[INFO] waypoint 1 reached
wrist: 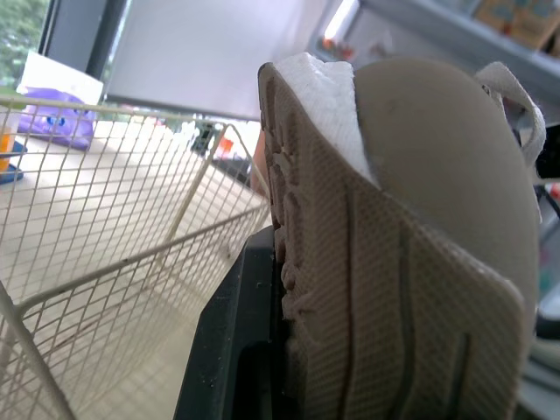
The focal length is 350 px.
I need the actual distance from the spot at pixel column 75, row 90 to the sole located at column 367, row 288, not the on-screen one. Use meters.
0.583
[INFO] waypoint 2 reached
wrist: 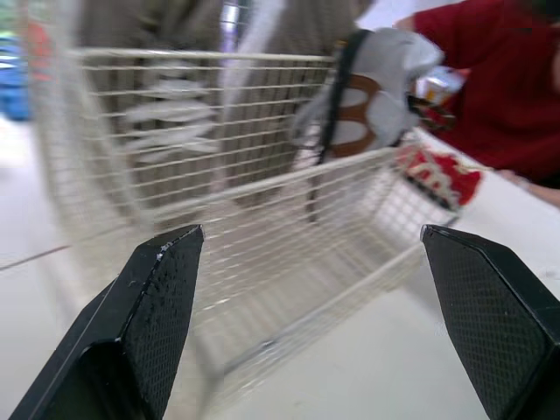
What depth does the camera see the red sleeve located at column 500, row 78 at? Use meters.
0.836
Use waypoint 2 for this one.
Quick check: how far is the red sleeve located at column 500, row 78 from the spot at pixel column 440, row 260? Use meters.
0.947
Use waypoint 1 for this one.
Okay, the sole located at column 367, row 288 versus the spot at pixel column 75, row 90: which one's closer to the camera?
sole located at column 367, row 288
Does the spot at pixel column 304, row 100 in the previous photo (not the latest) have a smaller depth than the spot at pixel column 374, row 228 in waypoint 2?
Yes
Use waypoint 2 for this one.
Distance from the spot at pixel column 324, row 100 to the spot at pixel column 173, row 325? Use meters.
0.198
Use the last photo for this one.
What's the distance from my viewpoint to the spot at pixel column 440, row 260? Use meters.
0.093
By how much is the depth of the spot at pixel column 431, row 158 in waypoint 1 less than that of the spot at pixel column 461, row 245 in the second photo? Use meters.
0.022
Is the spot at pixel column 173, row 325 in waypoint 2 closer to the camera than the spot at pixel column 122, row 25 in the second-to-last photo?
Yes
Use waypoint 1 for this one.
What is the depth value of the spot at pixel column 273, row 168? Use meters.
0.070
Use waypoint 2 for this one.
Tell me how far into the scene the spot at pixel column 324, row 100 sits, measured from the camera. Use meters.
0.238
